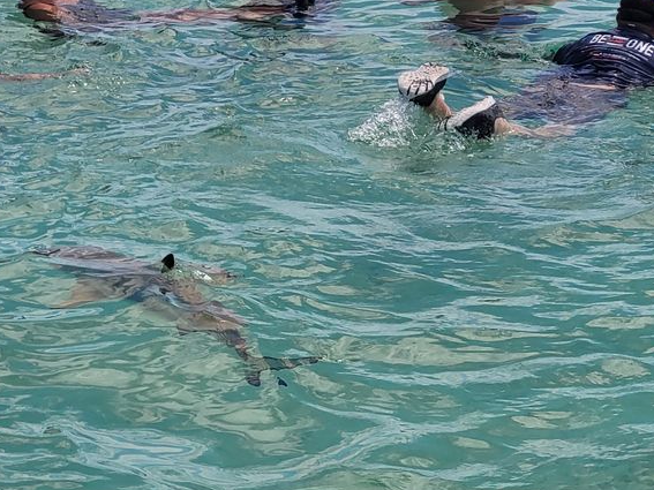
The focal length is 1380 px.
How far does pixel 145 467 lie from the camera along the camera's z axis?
450 centimetres

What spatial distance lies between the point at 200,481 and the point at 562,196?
3296mm

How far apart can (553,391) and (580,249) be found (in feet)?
4.84

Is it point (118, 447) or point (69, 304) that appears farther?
point (69, 304)

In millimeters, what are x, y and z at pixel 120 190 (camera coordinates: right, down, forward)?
(-1076, -283, 7128)

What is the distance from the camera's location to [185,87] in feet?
29.9

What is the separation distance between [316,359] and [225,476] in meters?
0.91

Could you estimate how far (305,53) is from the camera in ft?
32.5

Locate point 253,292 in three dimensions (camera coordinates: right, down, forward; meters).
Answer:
(-0.32, 0.20, 5.87)

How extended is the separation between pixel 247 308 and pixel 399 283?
73cm

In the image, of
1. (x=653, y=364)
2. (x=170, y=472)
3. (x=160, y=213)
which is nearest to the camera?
(x=170, y=472)

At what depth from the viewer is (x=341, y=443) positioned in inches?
185

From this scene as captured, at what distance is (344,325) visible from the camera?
18.3 ft

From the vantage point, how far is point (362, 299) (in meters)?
5.86

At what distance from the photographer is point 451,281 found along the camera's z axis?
19.8ft

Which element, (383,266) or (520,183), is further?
(520,183)

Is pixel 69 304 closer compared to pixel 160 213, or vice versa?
pixel 69 304

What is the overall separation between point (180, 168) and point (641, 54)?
127 inches

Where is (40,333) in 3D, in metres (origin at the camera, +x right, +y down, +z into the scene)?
(-1.14, 0.35, 5.44)

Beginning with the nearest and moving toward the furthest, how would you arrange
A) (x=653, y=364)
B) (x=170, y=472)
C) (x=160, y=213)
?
(x=170, y=472), (x=653, y=364), (x=160, y=213)

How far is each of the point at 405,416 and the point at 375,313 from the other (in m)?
0.90

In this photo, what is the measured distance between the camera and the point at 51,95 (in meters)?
8.85

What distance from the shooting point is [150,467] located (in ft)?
14.8
